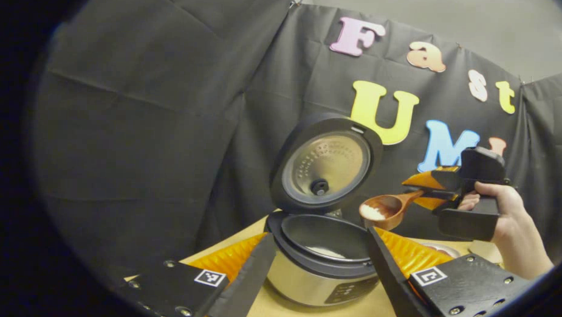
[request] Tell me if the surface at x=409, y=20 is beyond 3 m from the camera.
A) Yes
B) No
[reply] B) No
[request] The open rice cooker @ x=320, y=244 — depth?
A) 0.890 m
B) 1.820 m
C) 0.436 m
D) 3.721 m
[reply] C) 0.436 m
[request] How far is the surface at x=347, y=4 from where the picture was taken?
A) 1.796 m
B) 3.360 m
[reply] A) 1.796 m
